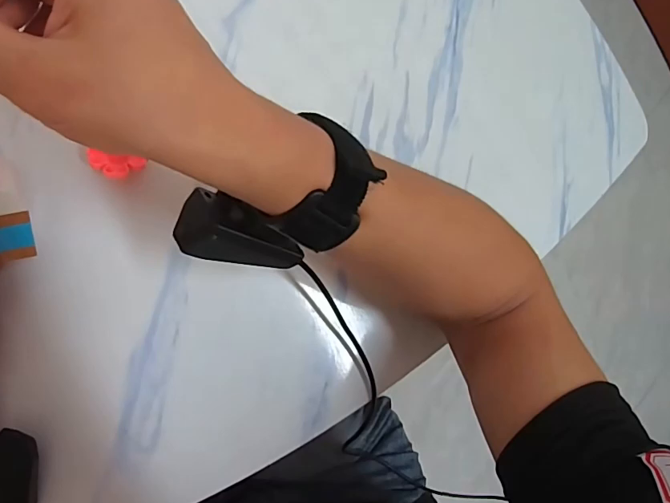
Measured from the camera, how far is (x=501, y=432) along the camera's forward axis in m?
0.253

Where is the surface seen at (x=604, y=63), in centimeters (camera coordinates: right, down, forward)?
(32.1, -19.1, 47.4)

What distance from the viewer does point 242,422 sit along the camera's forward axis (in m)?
0.326

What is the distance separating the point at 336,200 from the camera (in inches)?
8.34

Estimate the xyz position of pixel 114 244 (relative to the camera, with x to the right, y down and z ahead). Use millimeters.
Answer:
(-145, -3, 305)

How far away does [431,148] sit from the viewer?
388 millimetres

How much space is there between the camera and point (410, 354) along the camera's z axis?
1.212ft

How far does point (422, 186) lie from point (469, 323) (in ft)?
0.311

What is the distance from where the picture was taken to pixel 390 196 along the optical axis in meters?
0.237

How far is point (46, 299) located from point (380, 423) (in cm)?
34.5

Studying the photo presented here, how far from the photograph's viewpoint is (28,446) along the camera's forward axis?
0.251m

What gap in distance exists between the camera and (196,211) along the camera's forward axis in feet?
0.782

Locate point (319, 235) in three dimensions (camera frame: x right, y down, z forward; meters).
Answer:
(-0.007, -0.007, 0.221)

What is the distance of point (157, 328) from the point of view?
31.2 cm
